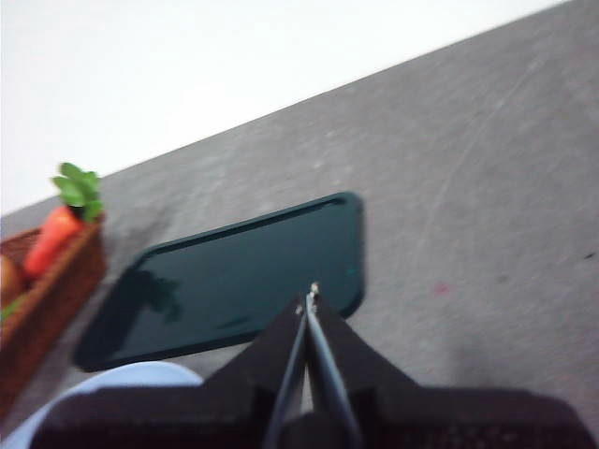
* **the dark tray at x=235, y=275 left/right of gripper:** left
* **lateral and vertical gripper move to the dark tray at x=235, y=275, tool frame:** 65 mm to the left / 110 mm down
